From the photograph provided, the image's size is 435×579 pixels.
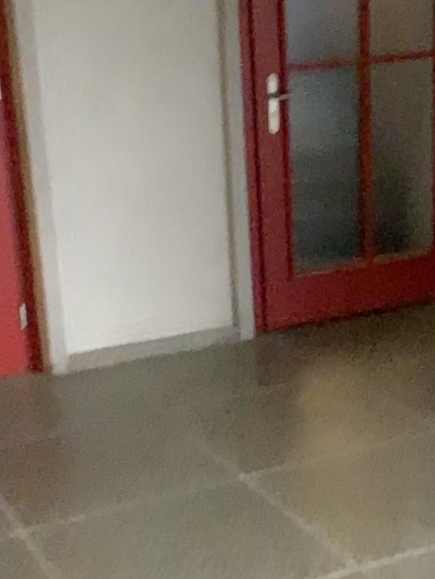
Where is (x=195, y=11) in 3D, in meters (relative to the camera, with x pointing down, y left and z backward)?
(-1.07, 0.09, -4.63)

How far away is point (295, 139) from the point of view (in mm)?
5017

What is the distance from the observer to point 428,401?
13.5ft

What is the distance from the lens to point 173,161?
471 centimetres

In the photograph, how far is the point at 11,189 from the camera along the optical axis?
4.51m

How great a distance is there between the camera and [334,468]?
141 inches

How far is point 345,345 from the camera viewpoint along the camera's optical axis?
189 inches

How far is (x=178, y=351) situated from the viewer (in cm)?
478

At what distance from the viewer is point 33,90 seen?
4.42 meters

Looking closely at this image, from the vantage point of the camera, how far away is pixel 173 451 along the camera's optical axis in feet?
12.4
